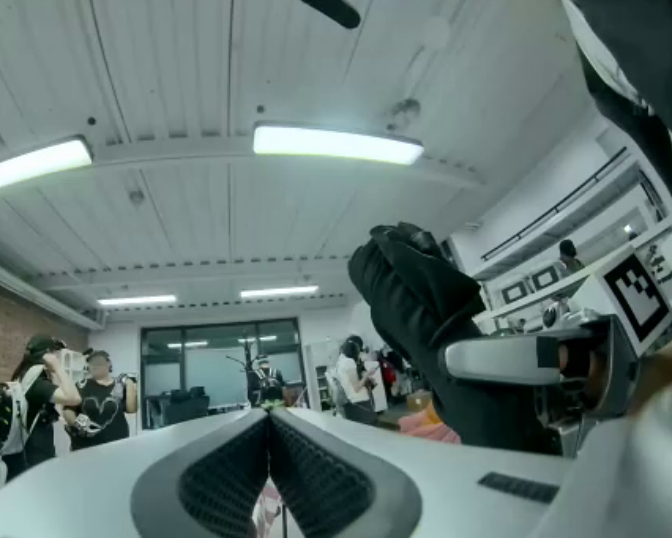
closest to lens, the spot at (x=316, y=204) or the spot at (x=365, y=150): The spot at (x=365, y=150)
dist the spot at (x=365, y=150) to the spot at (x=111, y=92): 1.73 metres
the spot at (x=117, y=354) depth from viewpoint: 3.30 metres
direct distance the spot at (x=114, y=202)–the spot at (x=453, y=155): 3.40 metres
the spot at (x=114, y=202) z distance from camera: 1.57 metres
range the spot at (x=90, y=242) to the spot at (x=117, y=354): 3.01 metres
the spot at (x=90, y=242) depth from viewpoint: 1.81 metres
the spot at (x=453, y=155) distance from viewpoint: 2.40 metres
